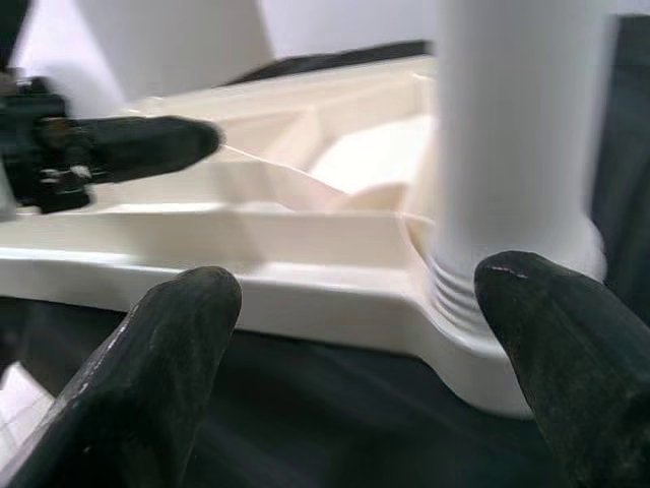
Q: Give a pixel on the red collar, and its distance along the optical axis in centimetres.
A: Not in view.
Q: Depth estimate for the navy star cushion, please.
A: No navy star cushion visible.
